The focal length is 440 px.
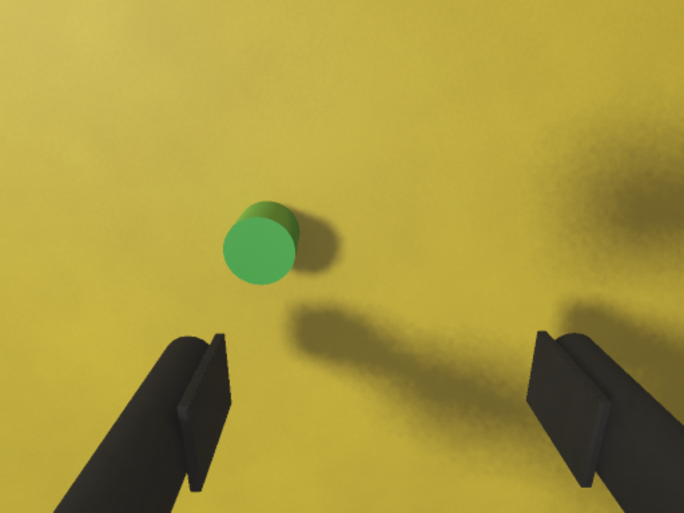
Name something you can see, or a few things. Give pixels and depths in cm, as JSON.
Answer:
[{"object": "cap", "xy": [262, 243], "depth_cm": 11.2}]

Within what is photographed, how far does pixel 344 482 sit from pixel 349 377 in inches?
1.81

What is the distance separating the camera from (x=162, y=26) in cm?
11.1

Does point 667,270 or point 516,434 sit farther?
point 516,434

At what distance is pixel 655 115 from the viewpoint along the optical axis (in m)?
0.122

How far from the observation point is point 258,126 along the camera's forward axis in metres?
0.120

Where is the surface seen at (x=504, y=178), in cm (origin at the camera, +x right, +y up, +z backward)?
(4.6, 2.2, -12.6)

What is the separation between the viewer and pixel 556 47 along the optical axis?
115 mm

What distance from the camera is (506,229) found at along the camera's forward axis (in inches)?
5.18

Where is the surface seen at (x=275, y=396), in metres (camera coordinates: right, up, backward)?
(-0.022, -0.047, -0.150)

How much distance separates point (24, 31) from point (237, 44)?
5.3cm

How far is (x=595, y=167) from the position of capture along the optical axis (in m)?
0.126

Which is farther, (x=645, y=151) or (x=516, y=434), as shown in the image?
(x=516, y=434)

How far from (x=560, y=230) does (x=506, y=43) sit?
0.055 m

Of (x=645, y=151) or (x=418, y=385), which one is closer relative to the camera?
(x=645, y=151)

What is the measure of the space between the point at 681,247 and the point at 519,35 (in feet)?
0.271

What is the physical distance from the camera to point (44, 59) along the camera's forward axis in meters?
0.113

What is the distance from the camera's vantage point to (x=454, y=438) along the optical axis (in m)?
0.158
